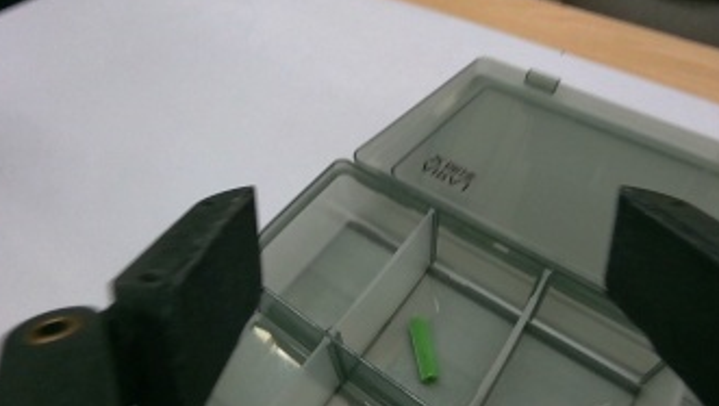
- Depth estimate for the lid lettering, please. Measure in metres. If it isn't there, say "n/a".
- Around 0.239 m.
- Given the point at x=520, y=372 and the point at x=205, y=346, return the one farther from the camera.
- The point at x=520, y=372.
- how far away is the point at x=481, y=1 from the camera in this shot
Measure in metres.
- Around 0.394 m.
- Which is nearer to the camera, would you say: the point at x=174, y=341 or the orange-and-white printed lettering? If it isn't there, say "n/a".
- n/a
